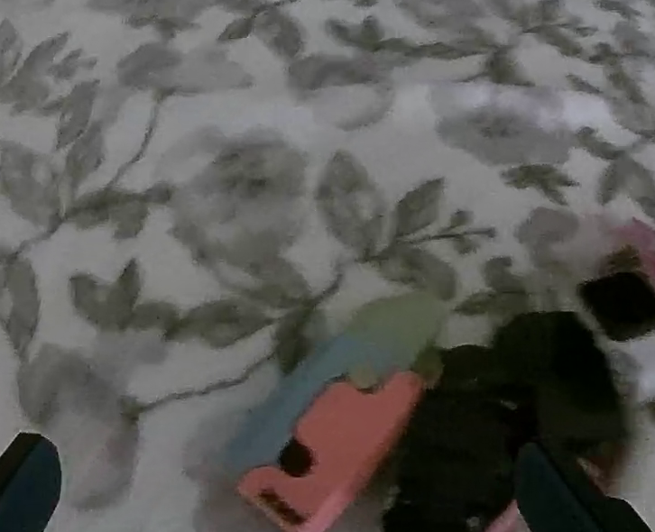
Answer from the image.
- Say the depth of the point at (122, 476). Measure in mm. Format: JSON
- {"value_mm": 182}
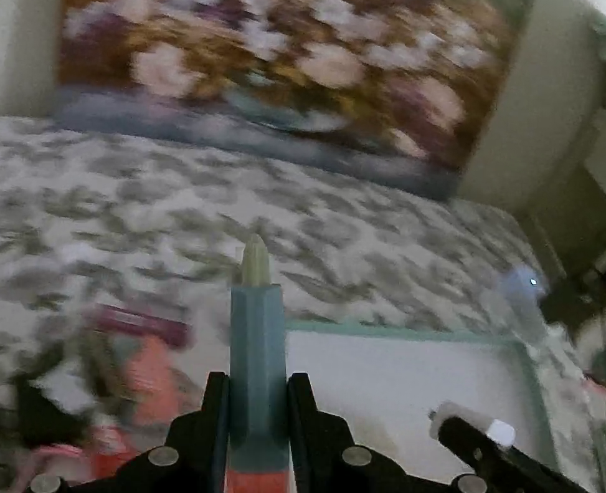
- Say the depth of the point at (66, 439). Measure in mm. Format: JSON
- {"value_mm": 199}
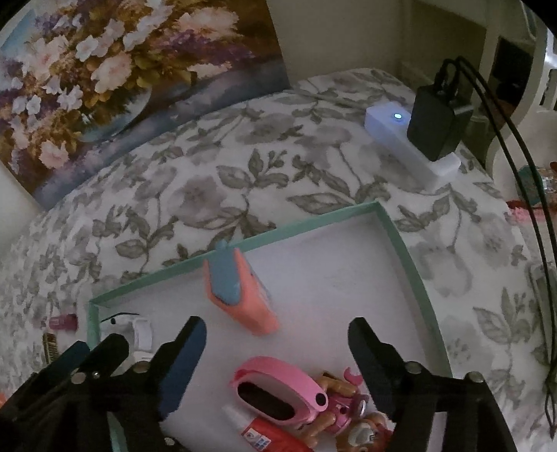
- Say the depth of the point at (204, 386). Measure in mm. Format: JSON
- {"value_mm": 150}
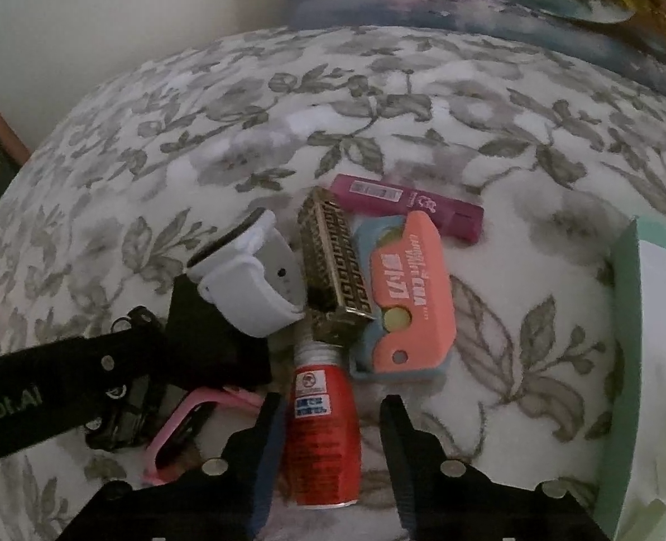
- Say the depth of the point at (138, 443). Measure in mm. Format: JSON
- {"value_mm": 129}
